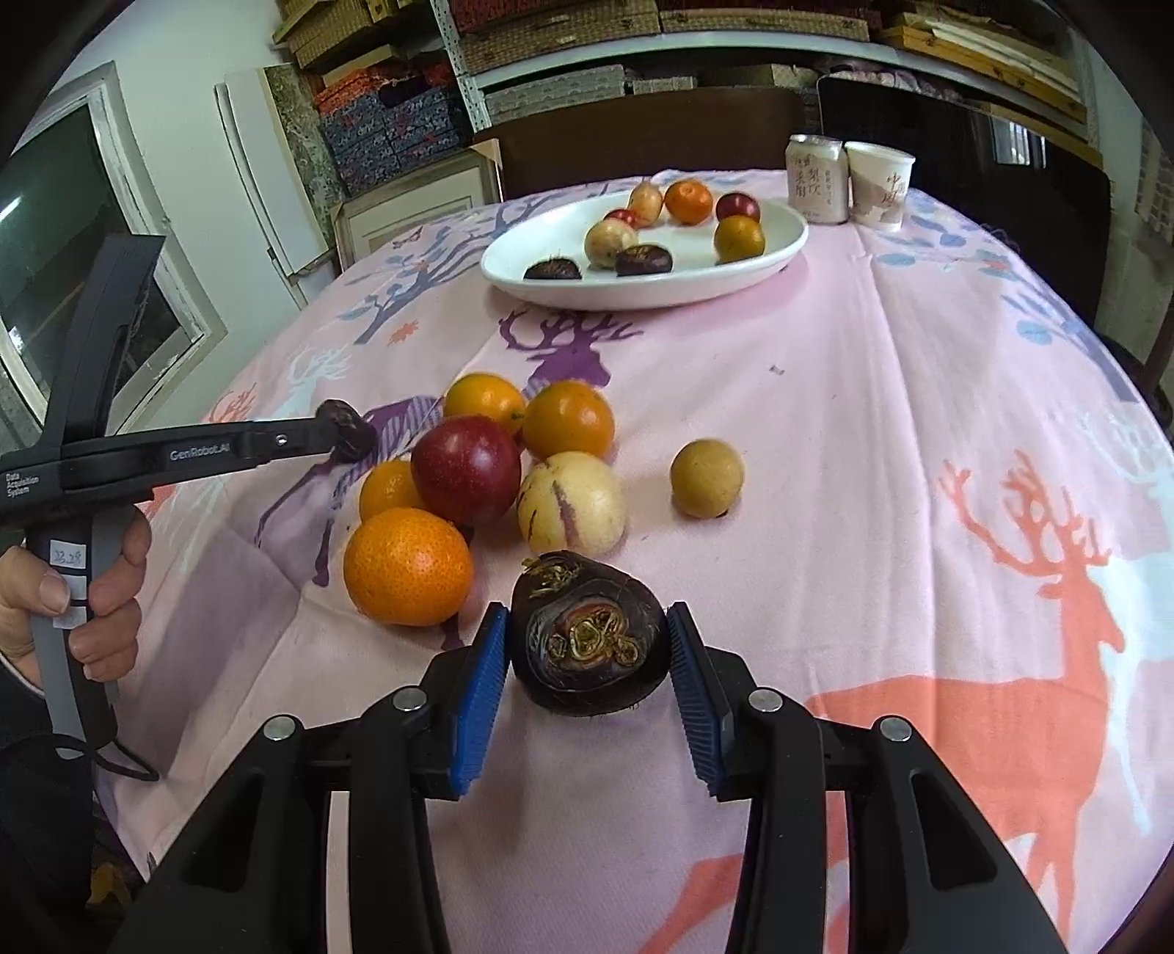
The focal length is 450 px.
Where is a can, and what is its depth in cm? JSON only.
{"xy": [817, 160], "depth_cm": 29.3}
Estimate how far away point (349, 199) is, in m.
1.113
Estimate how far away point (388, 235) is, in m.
1.156
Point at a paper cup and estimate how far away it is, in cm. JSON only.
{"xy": [878, 170], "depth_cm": 26.8}
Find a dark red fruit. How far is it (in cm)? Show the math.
Location: (467, 465)
Edge pixels: (461, 416), (471, 524)
Apparent span = sqrt((471 - 461)^2 + (524 - 416)^2) = 108 px
True span ≈ 3.8 cm
Depth = focal length * true span / apparent span = 450 * 3.8 / 108 = 15.8 cm
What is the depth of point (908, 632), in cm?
11.6
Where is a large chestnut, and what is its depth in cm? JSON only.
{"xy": [585, 630], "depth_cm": 10.8}
